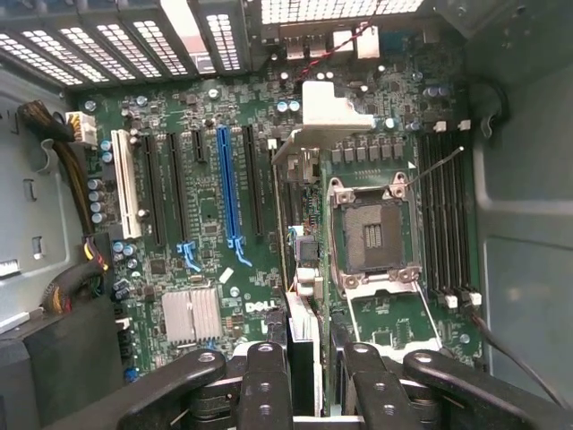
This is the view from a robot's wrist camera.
| the square chip seen at (x=372, y=224) physical width (inches) | 1.9 |
| the green motherboard seen at (x=167, y=112) observed depth (inches) | 11.3 |
